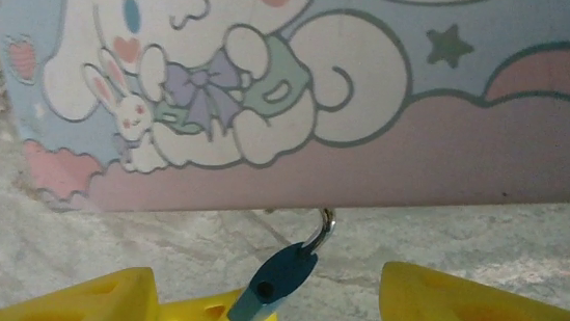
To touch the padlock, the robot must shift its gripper 0.3 cm right, 1.5 cm down and 1.4 cm forward.
